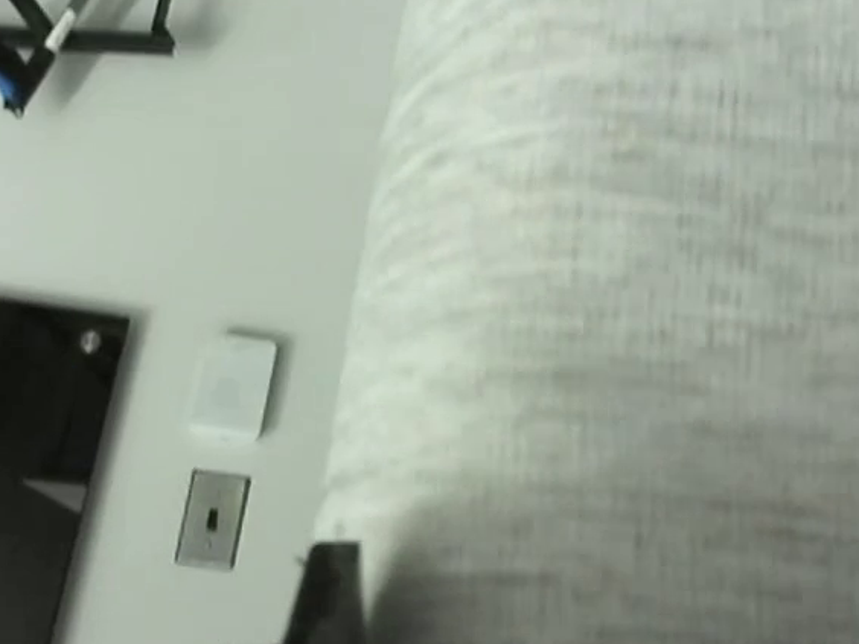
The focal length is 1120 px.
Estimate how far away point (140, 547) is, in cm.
133.1
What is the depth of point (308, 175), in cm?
145.8
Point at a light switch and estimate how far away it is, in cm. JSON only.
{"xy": [217, 490], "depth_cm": 135.0}
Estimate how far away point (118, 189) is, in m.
1.450
